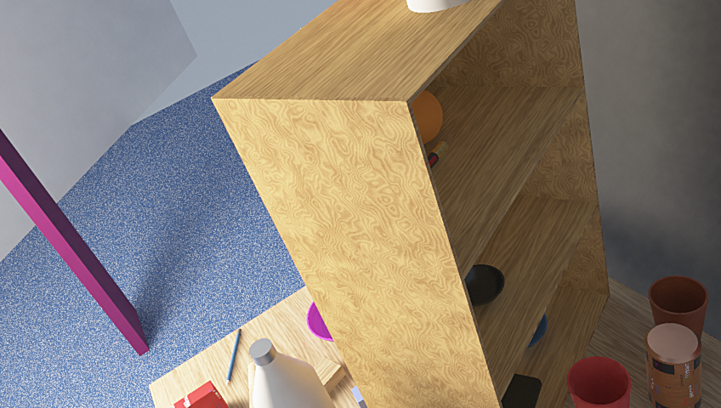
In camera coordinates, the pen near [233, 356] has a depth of 118 cm.
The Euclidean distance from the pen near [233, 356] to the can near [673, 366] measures 77 cm.
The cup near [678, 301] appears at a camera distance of 90 cm.
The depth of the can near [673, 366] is 77 cm.
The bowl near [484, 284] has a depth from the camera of 85 cm.
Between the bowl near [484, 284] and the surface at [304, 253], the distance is 27 cm.
